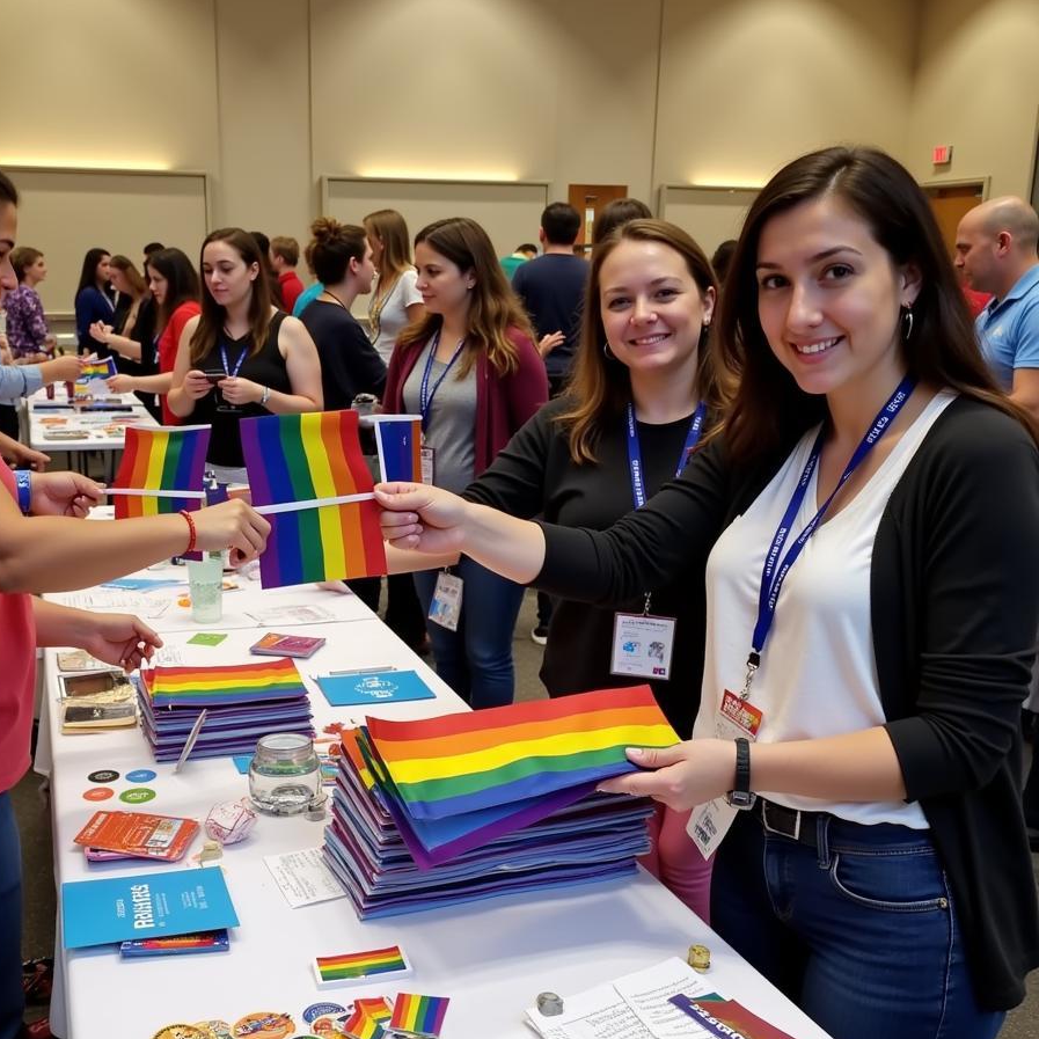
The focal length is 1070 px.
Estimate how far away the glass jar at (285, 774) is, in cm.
156.9
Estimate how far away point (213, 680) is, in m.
1.786
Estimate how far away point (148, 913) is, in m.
1.287
